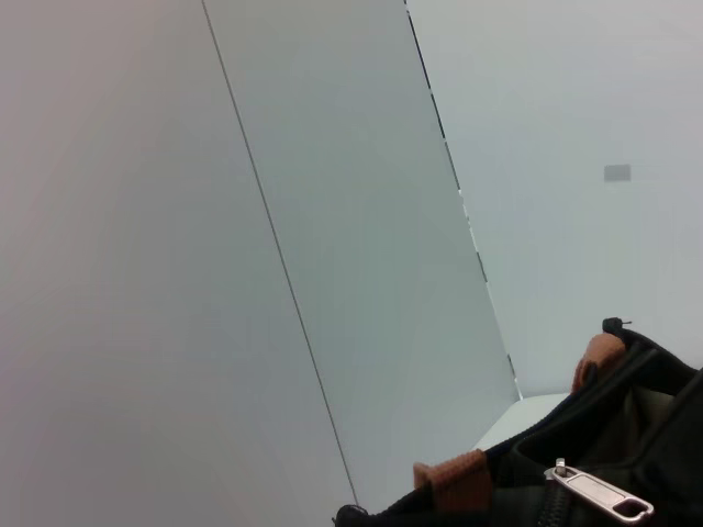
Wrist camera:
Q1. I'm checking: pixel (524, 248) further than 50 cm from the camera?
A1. Yes

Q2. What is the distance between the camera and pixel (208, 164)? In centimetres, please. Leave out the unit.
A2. 56.6

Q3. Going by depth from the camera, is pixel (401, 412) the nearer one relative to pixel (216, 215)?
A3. No

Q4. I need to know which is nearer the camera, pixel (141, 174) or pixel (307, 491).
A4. pixel (141, 174)

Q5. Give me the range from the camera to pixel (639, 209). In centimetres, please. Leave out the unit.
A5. 83.0

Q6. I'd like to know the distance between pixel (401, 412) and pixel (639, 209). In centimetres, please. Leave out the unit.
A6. 39.1

